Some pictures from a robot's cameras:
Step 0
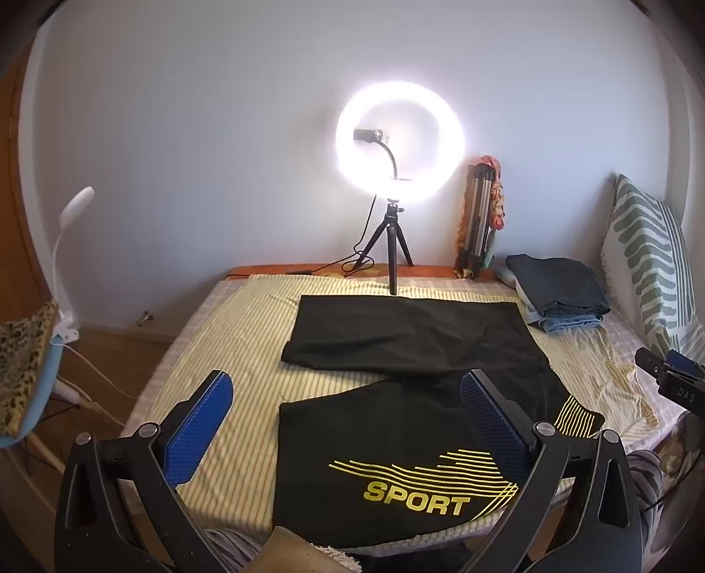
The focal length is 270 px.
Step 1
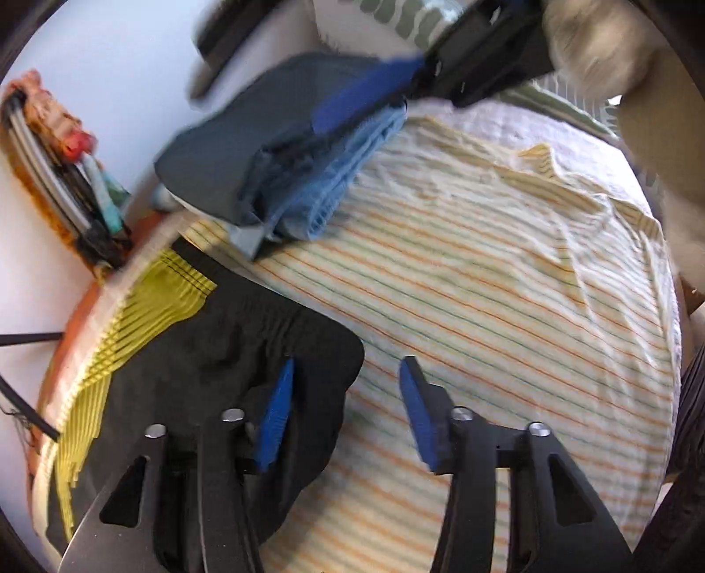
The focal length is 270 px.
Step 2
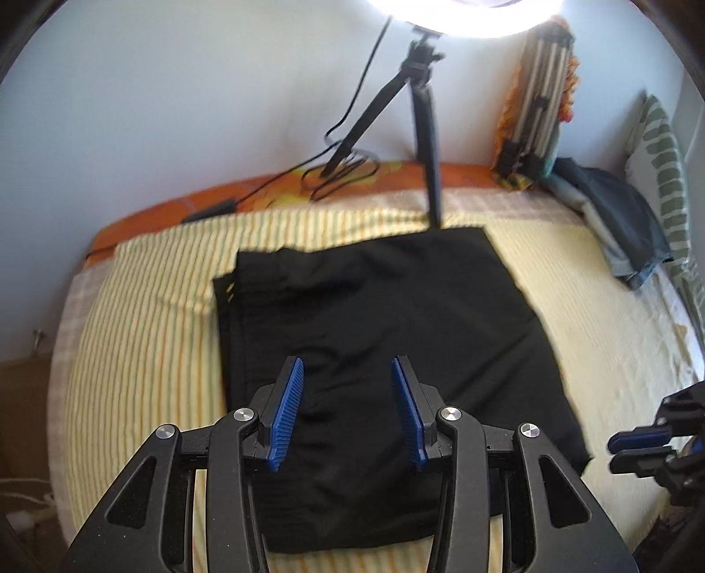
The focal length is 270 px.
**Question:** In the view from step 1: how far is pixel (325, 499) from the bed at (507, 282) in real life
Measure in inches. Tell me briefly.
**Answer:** About 5.8 in.

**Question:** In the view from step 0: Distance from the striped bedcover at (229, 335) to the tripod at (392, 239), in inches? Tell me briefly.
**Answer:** 14.1 in or so.

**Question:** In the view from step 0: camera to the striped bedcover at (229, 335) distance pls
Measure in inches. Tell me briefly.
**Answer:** 18.0 in from the camera.

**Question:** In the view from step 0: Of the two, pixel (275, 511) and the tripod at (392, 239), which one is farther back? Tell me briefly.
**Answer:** The tripod at (392, 239) sits farther back.

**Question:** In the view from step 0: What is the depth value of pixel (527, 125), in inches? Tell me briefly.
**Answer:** It's roughly 17.0 in from the lens.

